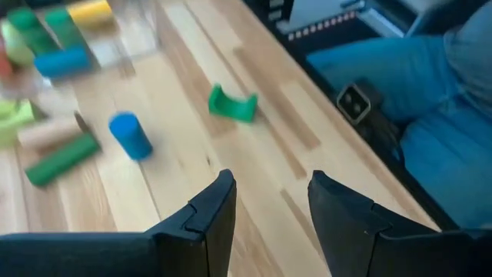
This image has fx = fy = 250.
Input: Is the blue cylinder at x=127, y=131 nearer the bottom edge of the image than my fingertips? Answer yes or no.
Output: no
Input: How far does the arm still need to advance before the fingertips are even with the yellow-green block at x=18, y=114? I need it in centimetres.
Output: 18.6 centimetres
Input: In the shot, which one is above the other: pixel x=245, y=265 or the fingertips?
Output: the fingertips
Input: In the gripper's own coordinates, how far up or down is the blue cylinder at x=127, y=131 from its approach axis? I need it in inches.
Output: 0.9 inches down
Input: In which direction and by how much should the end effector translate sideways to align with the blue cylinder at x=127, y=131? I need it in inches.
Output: 5.3 inches left
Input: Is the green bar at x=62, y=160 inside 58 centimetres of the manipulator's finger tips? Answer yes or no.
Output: yes
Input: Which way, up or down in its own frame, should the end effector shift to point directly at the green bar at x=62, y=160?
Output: down
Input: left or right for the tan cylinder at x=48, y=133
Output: left
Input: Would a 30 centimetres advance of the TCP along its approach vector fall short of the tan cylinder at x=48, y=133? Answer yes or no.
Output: no
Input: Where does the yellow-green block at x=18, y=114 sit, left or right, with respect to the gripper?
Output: left
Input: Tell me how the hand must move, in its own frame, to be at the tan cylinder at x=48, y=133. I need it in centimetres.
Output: 24.3 centimetres left, 3.4 centimetres down, 17.5 centimetres forward
